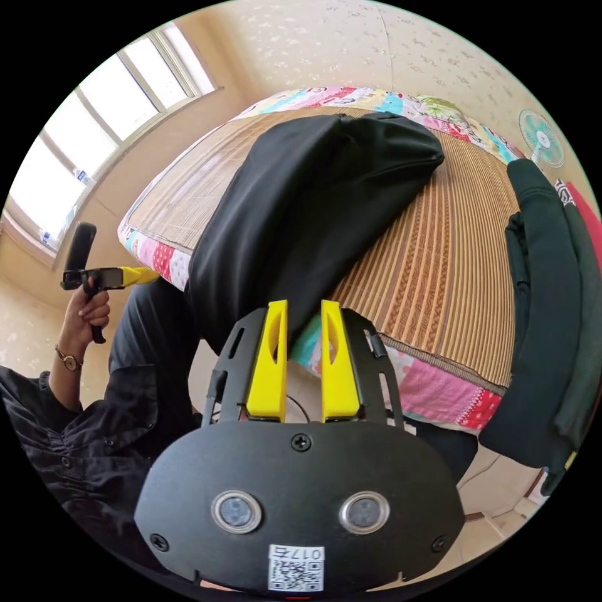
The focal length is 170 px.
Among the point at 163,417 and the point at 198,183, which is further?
the point at 198,183

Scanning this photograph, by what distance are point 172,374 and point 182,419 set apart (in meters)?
0.111

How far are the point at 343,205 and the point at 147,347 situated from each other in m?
0.494

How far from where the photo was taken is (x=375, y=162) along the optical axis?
0.782 feet

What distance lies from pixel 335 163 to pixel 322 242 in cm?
15.3

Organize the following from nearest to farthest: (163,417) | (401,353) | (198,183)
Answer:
(401,353)
(163,417)
(198,183)

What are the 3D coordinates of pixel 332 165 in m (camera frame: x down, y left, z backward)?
(-0.238, -0.054, -0.236)

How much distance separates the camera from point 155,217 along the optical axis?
1.392 feet

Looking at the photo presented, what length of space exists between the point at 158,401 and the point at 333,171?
0.545 meters

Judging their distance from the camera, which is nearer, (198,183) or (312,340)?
(312,340)

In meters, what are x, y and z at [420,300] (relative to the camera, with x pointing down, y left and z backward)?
(-0.009, -0.155, -0.196)

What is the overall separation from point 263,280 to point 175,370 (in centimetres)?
33.4

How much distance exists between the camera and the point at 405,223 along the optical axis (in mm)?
234

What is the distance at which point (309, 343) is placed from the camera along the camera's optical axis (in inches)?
8.65

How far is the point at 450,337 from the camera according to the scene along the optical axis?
17.2 centimetres

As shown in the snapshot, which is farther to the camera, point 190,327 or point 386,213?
point 190,327

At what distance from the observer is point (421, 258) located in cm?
21.2

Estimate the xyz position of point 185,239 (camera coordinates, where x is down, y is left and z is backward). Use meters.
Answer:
(-0.149, 0.253, -0.323)

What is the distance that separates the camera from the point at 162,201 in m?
0.457

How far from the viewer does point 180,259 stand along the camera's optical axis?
30.8 cm

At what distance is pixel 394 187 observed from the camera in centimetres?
24.2

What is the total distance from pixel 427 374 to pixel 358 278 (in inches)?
5.99

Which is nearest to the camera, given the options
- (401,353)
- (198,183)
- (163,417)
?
(401,353)
